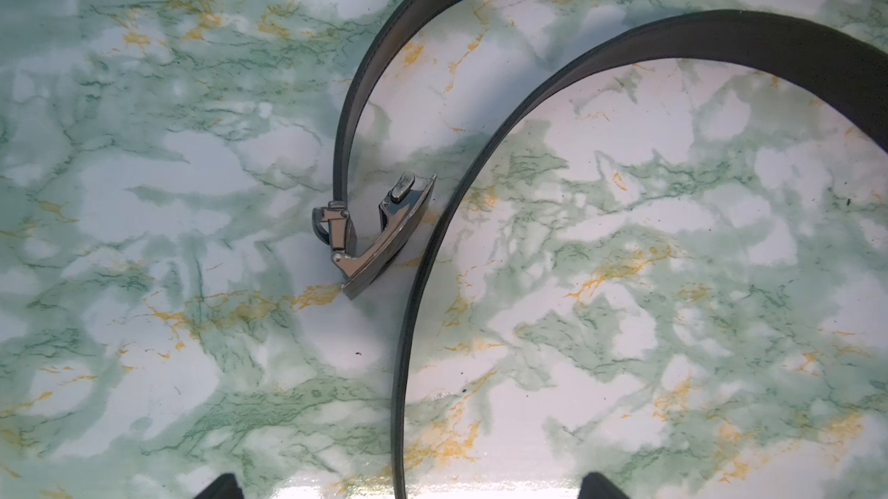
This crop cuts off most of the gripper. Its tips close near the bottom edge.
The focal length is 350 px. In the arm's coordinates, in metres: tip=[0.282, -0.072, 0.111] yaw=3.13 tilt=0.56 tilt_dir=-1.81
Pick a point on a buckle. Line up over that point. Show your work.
Buckle: at (405, 201)
Where the gripper would land: (378, 405)
Gap right in the image ≈ 0.010 m
Gap up in the image ≈ 0.095 m
Image right, in the arm's axes = (cos(yaw), sin(yaw)) = (cos(3.13), sin(3.13)) = (-1.000, 0.012)
Image up, in the arm's axes = (-sin(yaw), cos(yaw)) = (-0.012, -1.000)
Move = gap right × image right + gap up × image up = 0.010 × (-1.000, 0.012) + 0.095 × (-0.012, -1.000) = (-0.011, -0.095) m
Goal = tip + move = (0.282, -0.072) + (-0.011, -0.095) = (0.271, -0.167) m
Length of the move = √((-0.011)² + (-0.095)²) = 0.096 m
Lined up already (within 0.02 m)? 0.096 ≥ 0.02, so no
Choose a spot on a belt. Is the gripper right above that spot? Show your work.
Belt: at (806, 53)
Where the gripper would land: (378, 405)
Gap right in the image ≈ 0.268 m
Gap up in the image ≈ 0.200 m
Image right, in the arm's axes = (cos(yaw), sin(yaw)) = (cos(3.13), sin(3.13)) = (-1.000, 0.012)
Image up, in the arm's axes = (-sin(yaw), cos(yaw)) = (-0.012, -1.000)
Move = gap right × image right + gap up × image up = 0.268 × (-1.000, 0.012) + 0.200 × (-0.012, -1.000) = (-0.270, -0.197) m
Goal = tip + move = (0.282, -0.072) + (-0.270, -0.197) = (0.012, -0.269) m
Length of the move = √((-0.270)² + (-0.197)²) = 0.334 m
Lined up (within 0.02 m)? 0.334 ≥ 0.02, so no
